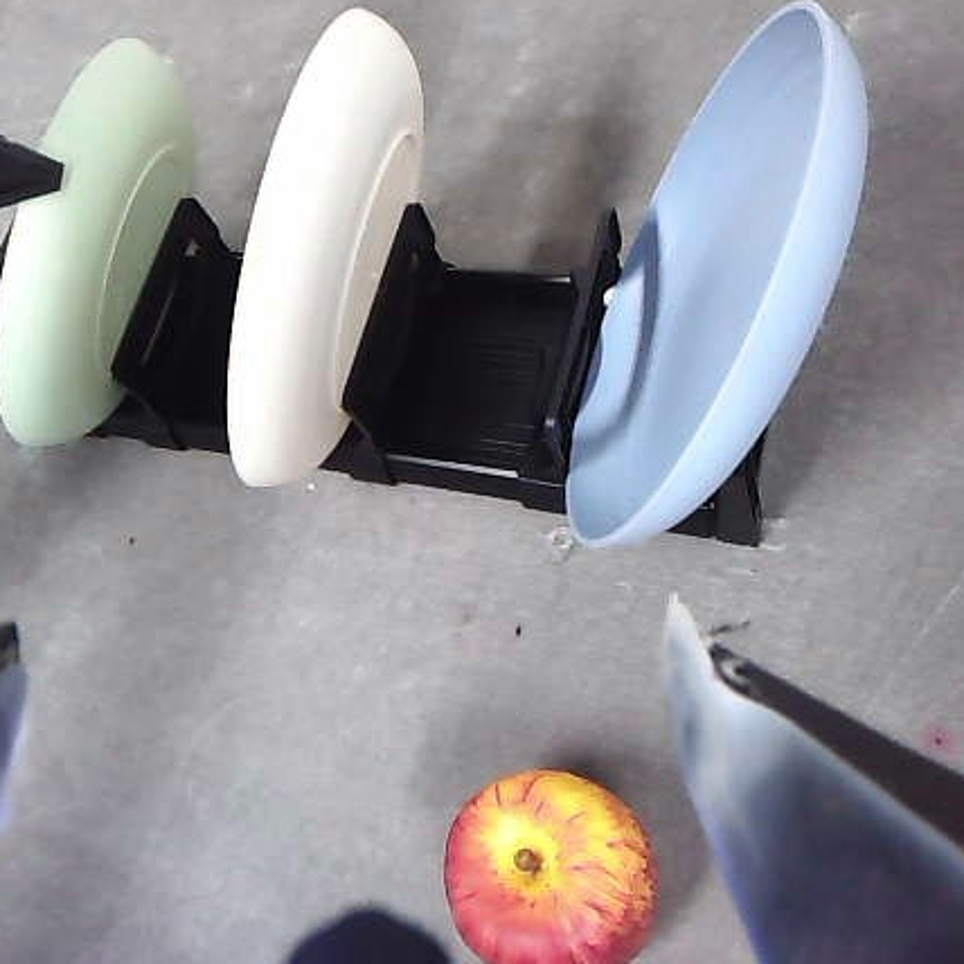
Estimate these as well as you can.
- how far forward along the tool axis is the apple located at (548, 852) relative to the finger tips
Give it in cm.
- 15.9 cm from the fingertips.
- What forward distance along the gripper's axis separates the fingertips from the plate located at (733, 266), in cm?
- About 27.3 cm along the axis.
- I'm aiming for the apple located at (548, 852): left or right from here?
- Easy: right.
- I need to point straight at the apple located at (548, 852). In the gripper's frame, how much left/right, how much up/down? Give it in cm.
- Go 6.7 cm to the right and 17.9 cm down.
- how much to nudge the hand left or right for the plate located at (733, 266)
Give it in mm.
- About 146 mm to the right, I think.
